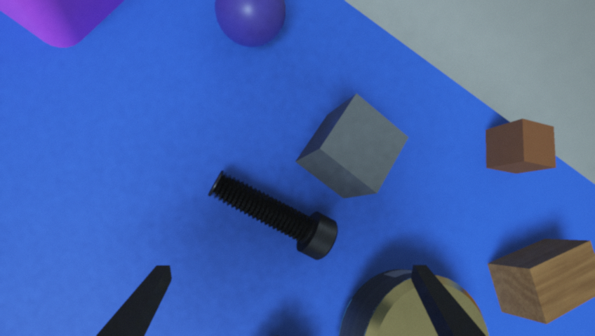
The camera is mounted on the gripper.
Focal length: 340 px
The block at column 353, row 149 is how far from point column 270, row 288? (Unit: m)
about 0.091m

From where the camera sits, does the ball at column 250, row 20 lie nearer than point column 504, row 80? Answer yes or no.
yes

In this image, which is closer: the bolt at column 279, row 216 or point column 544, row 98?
the bolt at column 279, row 216

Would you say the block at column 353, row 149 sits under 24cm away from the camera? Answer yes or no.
yes

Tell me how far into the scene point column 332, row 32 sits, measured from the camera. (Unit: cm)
about 23.4cm

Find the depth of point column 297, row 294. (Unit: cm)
about 19.8cm

